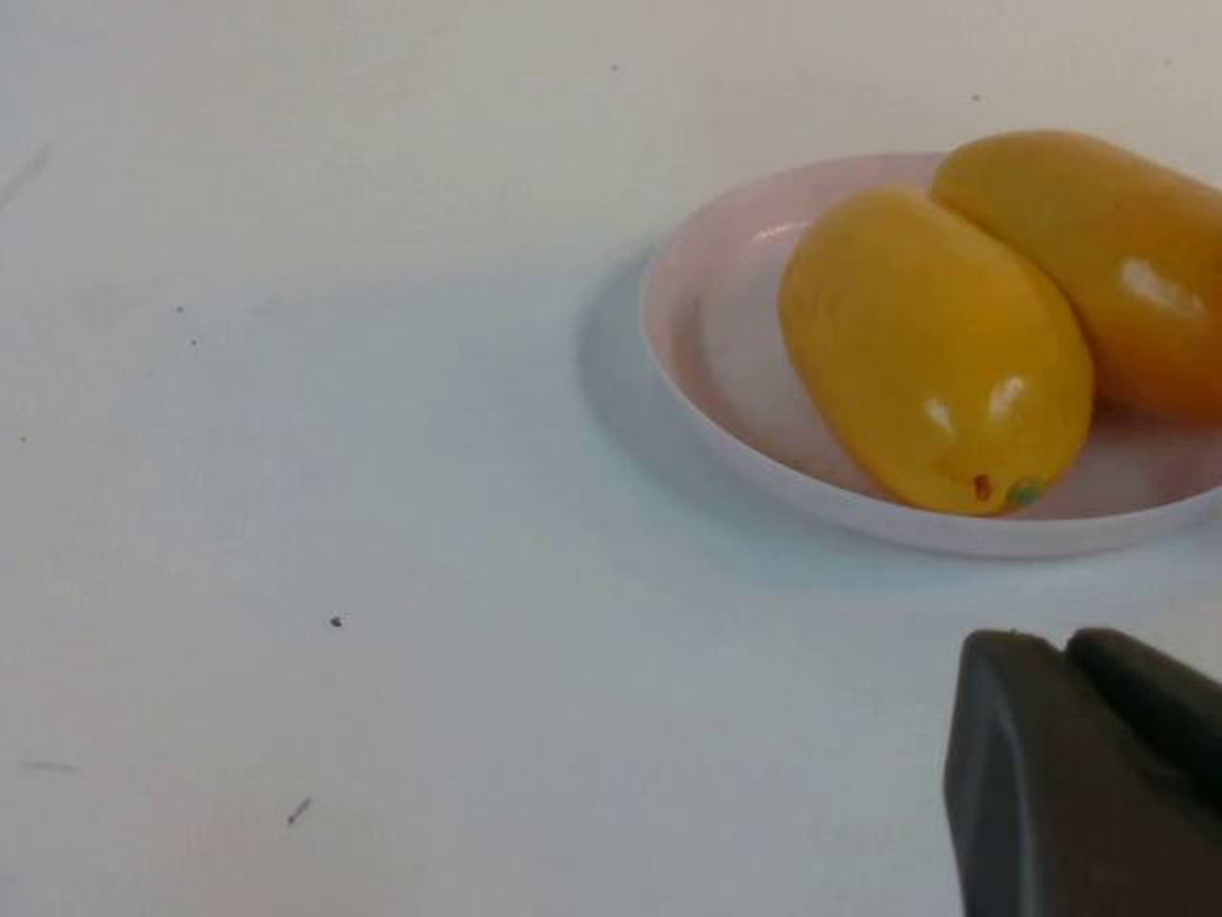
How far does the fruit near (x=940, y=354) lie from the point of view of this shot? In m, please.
0.262 m
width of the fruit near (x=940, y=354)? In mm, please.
61 mm
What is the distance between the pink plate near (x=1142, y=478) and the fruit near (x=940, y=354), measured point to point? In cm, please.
7.2 cm
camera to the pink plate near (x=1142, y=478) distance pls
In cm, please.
29.3 cm
